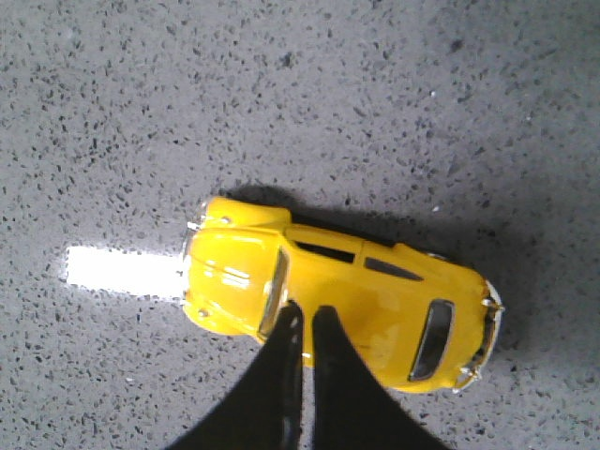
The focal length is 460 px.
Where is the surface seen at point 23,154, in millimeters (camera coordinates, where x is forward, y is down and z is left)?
(190, -25, 115)

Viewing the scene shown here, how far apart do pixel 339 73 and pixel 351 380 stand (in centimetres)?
12.0

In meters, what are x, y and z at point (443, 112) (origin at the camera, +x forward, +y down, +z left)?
(0.165, -0.037, -0.050)

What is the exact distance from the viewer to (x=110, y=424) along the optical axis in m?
0.192

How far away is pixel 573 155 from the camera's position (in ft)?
0.525

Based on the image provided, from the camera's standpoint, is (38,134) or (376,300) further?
(38,134)

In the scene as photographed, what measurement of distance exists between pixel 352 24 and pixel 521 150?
0.075 meters

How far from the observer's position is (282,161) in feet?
0.574

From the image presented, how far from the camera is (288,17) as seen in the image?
0.562 feet

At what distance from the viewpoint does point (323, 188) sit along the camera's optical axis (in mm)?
173

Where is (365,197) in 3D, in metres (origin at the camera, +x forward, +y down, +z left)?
(0.171, -0.007, -0.023)

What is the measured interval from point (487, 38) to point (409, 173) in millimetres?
53

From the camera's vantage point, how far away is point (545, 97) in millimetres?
160

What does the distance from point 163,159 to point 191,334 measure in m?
0.070

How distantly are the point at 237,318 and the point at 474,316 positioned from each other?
77mm

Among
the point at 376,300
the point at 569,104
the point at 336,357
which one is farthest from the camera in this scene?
the point at 569,104

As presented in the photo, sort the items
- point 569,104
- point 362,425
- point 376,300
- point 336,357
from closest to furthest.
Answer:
1. point 362,425
2. point 336,357
3. point 376,300
4. point 569,104

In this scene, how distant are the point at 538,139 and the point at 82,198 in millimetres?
175

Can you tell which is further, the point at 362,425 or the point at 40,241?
the point at 40,241

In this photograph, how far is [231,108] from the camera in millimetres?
177

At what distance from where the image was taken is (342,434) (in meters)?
0.066

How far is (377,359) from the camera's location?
0.450 feet

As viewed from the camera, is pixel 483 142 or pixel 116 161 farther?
pixel 116 161
